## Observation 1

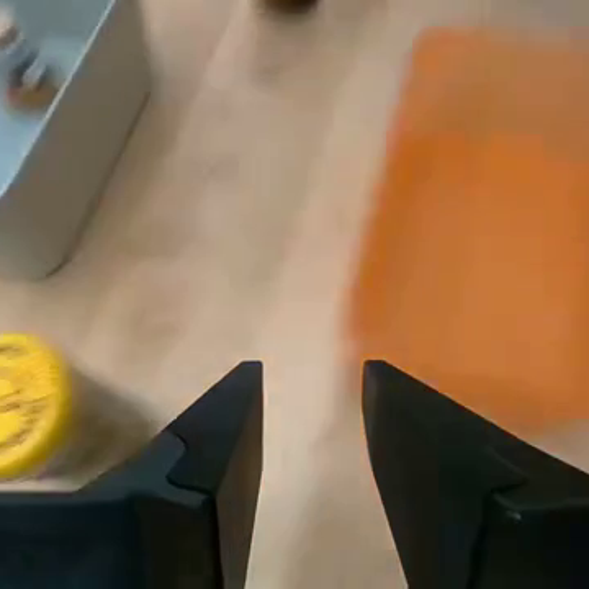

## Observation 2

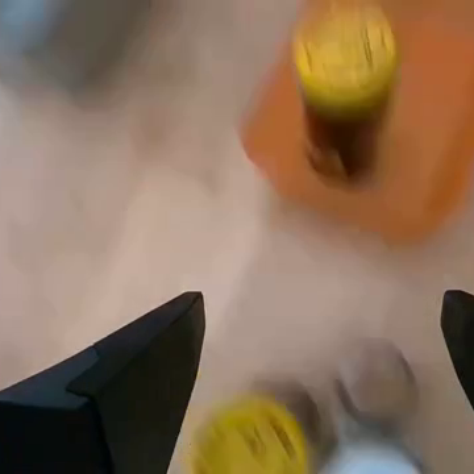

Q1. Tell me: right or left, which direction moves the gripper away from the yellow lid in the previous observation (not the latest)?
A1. Right.

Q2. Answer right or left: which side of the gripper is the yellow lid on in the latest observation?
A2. Right.

